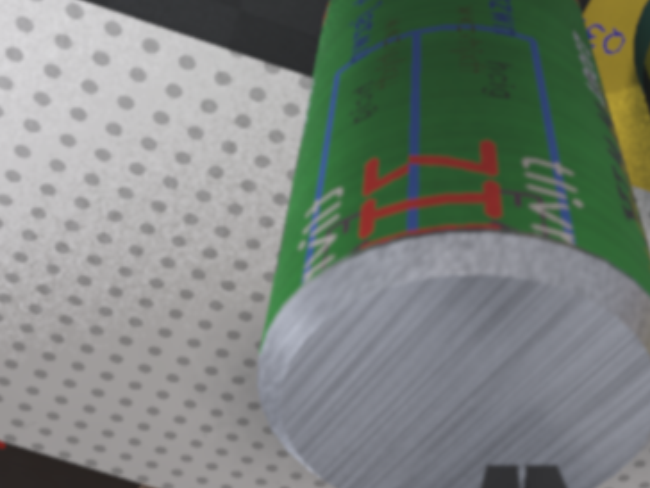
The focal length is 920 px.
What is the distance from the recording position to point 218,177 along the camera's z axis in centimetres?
27.4

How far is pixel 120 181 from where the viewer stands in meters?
0.278

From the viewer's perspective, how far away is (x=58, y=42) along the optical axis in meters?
0.249

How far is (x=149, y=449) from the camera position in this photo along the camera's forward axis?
1.186 ft

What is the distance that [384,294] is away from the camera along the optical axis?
0.418ft

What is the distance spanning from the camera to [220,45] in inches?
9.57

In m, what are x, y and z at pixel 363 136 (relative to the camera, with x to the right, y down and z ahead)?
(0.006, -0.018, 0.151)

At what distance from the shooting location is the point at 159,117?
26.2 centimetres

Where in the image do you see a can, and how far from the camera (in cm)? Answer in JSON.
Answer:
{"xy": [461, 238], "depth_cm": 12.4}

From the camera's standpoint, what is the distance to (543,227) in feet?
0.413

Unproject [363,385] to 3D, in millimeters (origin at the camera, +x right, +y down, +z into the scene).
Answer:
(6, 21, 140)
